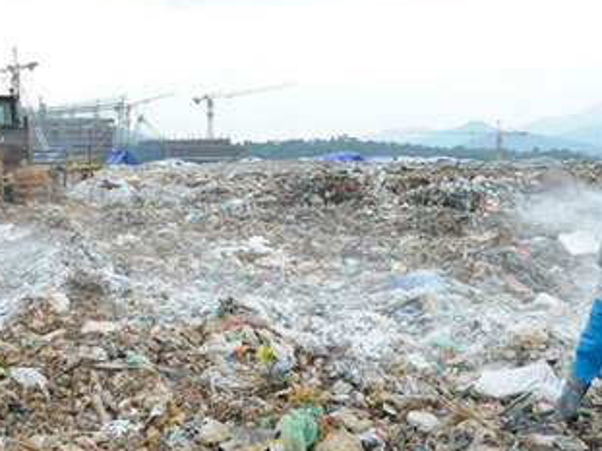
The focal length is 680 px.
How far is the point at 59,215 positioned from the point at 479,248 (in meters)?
5.73

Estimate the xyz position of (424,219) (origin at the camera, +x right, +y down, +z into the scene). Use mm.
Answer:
(1819, -80, 10473)

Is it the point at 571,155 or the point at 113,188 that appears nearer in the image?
the point at 113,188

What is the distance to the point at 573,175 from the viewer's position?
1314 cm

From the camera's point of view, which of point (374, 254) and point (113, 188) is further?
point (113, 188)

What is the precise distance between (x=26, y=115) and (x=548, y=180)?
932 cm

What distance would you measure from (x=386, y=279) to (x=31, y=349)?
4.02m

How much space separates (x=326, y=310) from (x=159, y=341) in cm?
202

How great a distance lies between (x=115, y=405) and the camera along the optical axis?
3.80 metres

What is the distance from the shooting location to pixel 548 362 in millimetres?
4897

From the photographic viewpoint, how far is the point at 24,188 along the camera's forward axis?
10.5 metres

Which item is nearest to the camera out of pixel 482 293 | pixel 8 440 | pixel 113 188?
pixel 8 440

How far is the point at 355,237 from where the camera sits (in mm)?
9942

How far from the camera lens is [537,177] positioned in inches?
506

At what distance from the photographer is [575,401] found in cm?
392

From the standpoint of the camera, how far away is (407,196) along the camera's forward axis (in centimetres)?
1197

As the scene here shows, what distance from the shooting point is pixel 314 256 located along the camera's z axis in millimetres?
8763

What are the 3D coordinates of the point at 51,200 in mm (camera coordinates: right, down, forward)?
(-4291, -432, 11182)

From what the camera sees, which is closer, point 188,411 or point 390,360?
point 188,411

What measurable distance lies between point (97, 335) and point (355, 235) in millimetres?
5803

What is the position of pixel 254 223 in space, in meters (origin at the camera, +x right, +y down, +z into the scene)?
(-0.76, -0.03, 10.71)

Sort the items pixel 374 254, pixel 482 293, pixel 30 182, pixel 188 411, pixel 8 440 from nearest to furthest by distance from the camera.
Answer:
1. pixel 8 440
2. pixel 188 411
3. pixel 482 293
4. pixel 374 254
5. pixel 30 182

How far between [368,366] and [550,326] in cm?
175
